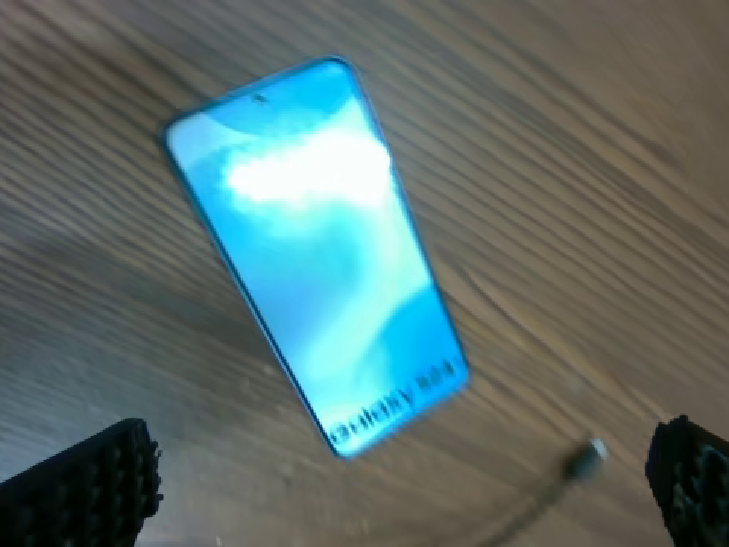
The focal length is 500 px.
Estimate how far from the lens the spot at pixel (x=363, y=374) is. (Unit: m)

0.216 m.

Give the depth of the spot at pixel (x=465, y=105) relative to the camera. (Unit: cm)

21.7 cm.

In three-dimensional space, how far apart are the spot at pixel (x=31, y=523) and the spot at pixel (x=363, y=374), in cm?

15.3 cm.

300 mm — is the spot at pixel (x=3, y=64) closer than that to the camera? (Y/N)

Y.

